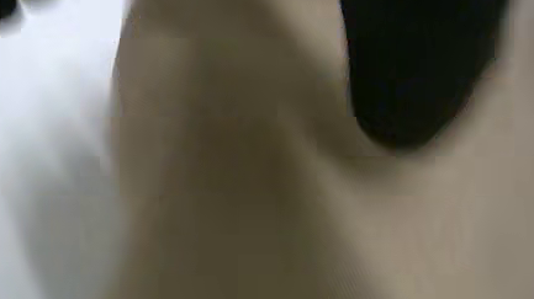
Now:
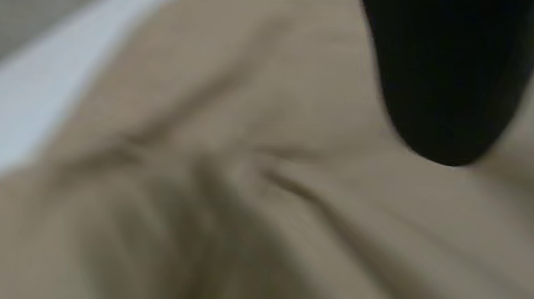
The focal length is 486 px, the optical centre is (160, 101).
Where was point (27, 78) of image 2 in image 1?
out of view
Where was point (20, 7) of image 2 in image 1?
out of view
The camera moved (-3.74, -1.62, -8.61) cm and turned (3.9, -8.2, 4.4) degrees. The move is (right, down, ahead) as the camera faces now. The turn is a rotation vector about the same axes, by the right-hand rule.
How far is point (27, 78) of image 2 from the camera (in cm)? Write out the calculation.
Same point in image 1: out of view, so can't triangulate
Depth by eye ~ 64.1 cm
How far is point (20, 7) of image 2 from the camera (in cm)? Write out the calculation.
Same point in image 1: out of view, so can't triangulate
Depth by eye ~ 68.5 cm
